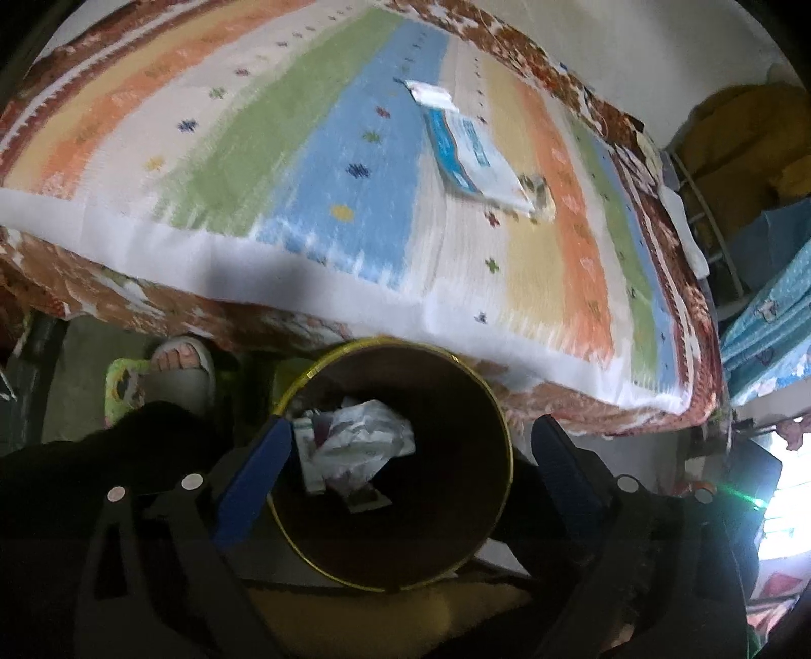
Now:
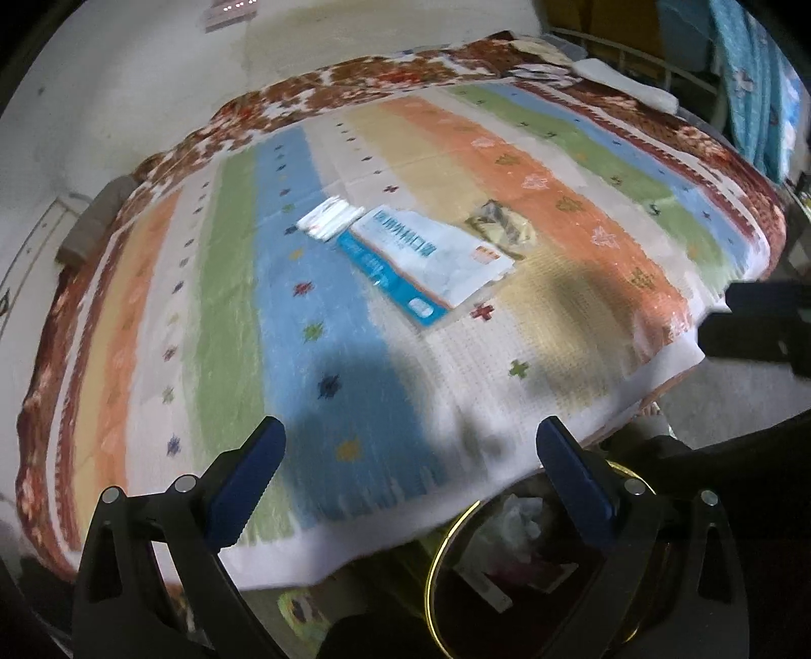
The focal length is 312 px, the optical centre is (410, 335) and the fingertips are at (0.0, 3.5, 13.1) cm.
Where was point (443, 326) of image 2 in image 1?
[462, 203]
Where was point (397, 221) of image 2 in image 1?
[476, 134]
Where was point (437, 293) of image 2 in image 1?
[474, 183]
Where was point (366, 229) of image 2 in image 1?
[452, 121]
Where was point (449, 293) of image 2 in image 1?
[483, 189]
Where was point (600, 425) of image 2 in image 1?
[509, 362]
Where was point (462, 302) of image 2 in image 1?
[489, 198]
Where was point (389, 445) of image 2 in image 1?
[374, 231]
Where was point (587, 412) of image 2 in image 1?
[512, 338]
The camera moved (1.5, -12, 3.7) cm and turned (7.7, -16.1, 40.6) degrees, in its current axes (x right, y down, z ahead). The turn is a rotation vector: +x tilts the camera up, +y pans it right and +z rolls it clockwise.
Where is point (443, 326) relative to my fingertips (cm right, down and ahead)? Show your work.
Match in image 1: (462, 203)
Lens distortion: too large to triangulate
Depth by eye ≈ 26.1 cm
Right of the camera = (x - centre x) · depth / focal length = (443 - 410) · 26.1 / 312 = 2.8 cm
Down from the camera = (y - centre y) · depth / focal length = (326 - 335) · 26.1 / 312 = -0.8 cm
Offset = (right, down, depth) - fingertips = (2.8, -0.8, 26.1) - (0.0, 3.5, 13.1) = (2.8, -4.3, 13.0) cm
Between the fingers? no
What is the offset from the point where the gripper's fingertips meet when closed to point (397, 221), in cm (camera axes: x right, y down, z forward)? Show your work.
Match in image 1: (476, 134)
Lens distortion: too large to triangulate
Depth by eye ≈ 32.4 cm
Right of the camera ≈ -1.5 cm
Down from the camera ≈ -12.4 cm
Offset = (right, down, depth) - fingertips = (-1.5, -12.4, 32.4) - (0.0, 3.5, 13.1) = (-1.5, -15.9, 19.3) cm
Between the fingers? no
